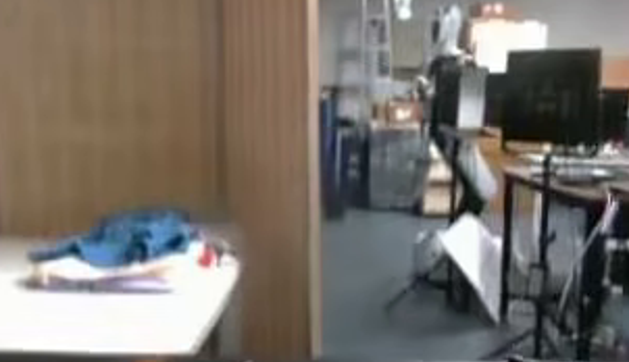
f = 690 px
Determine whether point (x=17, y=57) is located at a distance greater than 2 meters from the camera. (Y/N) N
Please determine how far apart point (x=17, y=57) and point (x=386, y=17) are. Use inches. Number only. 249.2
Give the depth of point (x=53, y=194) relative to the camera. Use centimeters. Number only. 146.2
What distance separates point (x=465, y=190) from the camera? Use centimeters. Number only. 405.4
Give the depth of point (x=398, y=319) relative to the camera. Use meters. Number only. 3.328
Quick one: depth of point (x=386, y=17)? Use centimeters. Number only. 741.3
